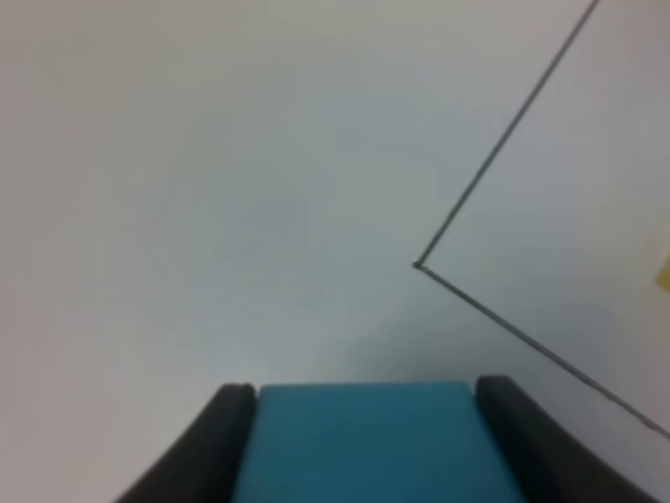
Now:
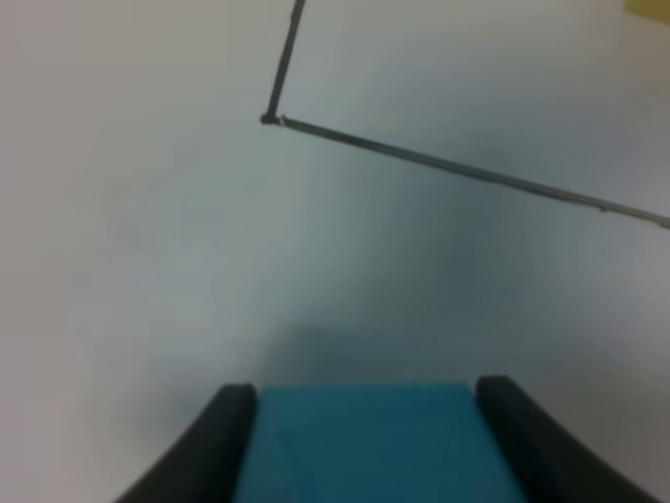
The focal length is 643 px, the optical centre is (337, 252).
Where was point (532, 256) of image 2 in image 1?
[551, 410]
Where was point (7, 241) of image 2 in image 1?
[239, 281]
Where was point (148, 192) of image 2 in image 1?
[330, 282]
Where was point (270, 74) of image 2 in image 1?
[426, 241]
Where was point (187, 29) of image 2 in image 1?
[388, 198]
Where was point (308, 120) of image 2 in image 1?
[440, 275]
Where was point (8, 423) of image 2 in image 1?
[196, 388]
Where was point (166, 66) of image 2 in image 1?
[368, 215]
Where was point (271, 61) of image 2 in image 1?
[430, 234]
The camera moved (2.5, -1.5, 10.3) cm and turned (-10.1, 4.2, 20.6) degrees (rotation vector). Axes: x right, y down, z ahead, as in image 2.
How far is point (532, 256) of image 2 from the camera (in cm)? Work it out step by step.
In image 1: (551, 410)
Lens distortion: small
Corrected for the turn = (551, 410) rotated by (10.1, -4.2, -20.6) degrees = (518, 221)
Parallax in y = 221 - 256 = -35 px
Pixels from centre = 221 - 252 = -31 px
Depth = (focal length * move down - pixels from centre * move ahead) / parallax = (643 * (-1.5) - (-31) * 10.3) / (-35) = (-964.5 - (-319.3)) / (-35) = -645.2 / (-35) = 18.4 cm
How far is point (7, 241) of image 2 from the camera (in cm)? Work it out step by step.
In image 1: (239, 281)
Lens distortion: small
Corrected for the turn = (239, 281) rotated by (10.1, -4.2, -20.6) degrees = (187, 211)
Parallax in x = 187 - 7 = 180 px
Pixels from centre = 187 - 337 = -150 px
Depth = (focal length * move right - pixels from centre * move ahead) / parallax = (643 * 2.5 - (-150) * 10.3) / 180 = (1607.5 - (-1545)) / 180 = 3152.5 / 180 = 17.5 cm
